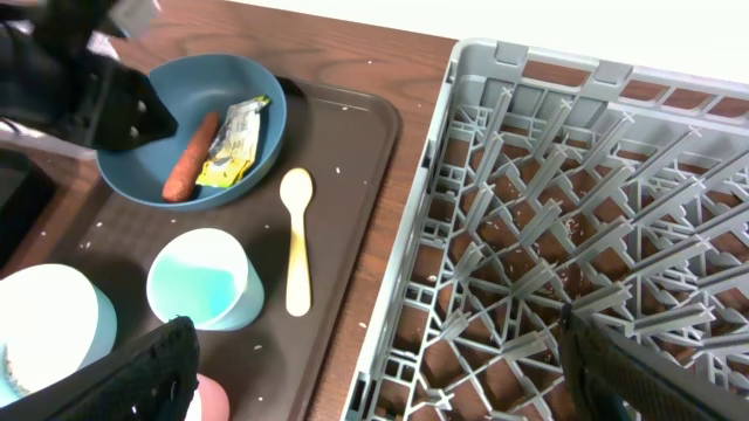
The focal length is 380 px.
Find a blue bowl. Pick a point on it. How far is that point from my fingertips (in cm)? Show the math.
Where the fingertips would meet: pixel (370, 348), depth ≈ 9.5 cm
Blue bowl: pixel (206, 82), depth ≈ 45.5 cm
Ahead = object depth − fingertip depth = 45.5 − 9.5 = 36.0 cm
Right of the fingertips ≈ -19.8 cm
Down from the fingertips ≈ -18.7 cm
Distance = √(ahead² + right² + down²) = √(36.0² + (-19.8)² + (-18.7)²) = 45.1 cm
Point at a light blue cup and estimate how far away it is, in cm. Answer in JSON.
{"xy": [204, 287], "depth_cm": 32.5}
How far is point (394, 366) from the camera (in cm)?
32.1
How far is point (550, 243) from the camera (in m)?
0.373
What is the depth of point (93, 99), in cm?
25.7
